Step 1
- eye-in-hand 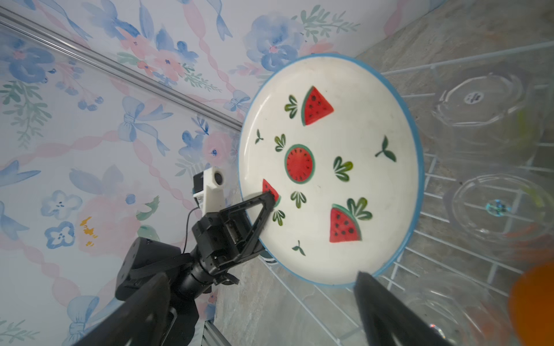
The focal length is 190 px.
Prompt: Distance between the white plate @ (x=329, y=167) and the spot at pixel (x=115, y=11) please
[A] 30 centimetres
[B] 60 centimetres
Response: [B] 60 centimetres

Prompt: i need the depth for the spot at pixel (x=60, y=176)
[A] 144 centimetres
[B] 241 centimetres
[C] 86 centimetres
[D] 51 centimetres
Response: [D] 51 centimetres

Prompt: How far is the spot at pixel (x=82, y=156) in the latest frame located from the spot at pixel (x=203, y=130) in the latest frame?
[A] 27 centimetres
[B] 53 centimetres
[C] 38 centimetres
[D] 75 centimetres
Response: [C] 38 centimetres

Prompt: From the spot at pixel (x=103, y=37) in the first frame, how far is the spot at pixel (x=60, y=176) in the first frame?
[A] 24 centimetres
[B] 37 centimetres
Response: [B] 37 centimetres

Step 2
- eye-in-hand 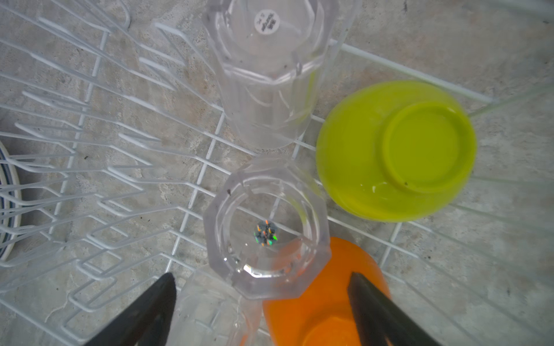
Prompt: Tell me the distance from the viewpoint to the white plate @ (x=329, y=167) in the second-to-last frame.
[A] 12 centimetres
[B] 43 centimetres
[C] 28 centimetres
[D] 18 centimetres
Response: [D] 18 centimetres

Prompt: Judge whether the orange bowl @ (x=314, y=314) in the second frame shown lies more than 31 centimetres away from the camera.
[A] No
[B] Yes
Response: [A] No

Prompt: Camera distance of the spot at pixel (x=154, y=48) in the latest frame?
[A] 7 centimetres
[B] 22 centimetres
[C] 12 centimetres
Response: [B] 22 centimetres

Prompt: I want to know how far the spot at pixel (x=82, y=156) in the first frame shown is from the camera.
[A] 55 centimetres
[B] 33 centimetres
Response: [A] 55 centimetres

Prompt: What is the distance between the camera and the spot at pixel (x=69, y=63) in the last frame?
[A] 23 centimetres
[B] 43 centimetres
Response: [A] 23 centimetres

